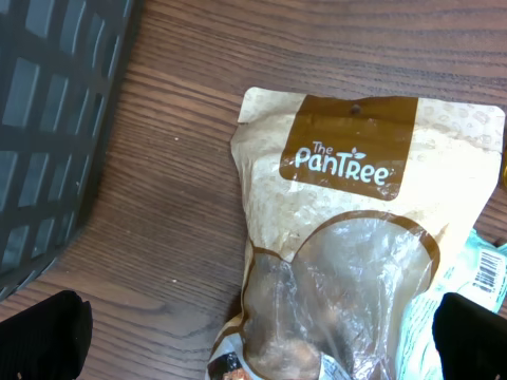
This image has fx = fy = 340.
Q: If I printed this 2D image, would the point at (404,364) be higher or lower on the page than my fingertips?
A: In the 2D image, the point at (404,364) appears lower than the fingertips.
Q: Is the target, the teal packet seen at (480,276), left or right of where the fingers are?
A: Right!
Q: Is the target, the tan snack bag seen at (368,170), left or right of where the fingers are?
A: Right!
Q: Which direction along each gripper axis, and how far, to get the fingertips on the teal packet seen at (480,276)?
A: You'd move 14.6 cm right, 7.1 cm down and 10.0 cm forward.
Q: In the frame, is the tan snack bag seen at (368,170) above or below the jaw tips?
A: The tan snack bag seen at (368,170) appears above the jaw tips in the frame.
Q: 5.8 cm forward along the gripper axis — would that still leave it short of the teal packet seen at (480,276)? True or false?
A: true
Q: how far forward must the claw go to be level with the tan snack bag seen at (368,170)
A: About 11.0 cm along the axis.
